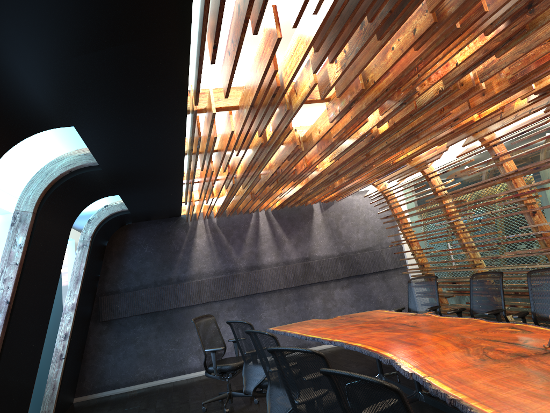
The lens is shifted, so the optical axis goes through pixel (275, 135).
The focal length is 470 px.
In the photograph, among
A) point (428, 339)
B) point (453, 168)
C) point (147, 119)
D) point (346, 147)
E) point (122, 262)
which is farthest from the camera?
point (122, 262)

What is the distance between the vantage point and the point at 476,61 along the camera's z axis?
11.2 feet

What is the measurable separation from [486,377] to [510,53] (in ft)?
7.49

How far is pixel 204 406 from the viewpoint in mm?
6526

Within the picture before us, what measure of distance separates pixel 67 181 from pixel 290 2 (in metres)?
3.63

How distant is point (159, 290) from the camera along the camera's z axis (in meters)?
9.30

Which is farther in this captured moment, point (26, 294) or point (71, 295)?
point (71, 295)

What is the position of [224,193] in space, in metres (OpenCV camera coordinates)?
(-0.80, 0.92, 7.49)

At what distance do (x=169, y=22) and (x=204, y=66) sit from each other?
178cm

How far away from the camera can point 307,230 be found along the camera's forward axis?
404 inches

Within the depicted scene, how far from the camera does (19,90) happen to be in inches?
115

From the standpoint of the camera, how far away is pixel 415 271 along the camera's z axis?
8.72 metres

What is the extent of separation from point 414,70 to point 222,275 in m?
7.32

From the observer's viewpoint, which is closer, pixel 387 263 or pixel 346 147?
pixel 346 147

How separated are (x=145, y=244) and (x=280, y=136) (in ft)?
20.0

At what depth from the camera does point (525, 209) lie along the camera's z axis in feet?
19.2

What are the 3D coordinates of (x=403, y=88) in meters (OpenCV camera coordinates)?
(1.03, -0.38, 3.78)

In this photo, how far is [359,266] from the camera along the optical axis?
10212 mm

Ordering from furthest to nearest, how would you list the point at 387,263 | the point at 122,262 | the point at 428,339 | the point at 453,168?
the point at 387,263 > the point at 122,262 > the point at 453,168 > the point at 428,339

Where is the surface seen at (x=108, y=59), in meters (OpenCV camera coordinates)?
(-0.98, -0.44, 2.76)

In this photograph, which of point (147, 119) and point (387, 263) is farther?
point (387, 263)

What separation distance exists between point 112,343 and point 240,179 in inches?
198

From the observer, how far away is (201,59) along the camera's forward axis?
2.68 m
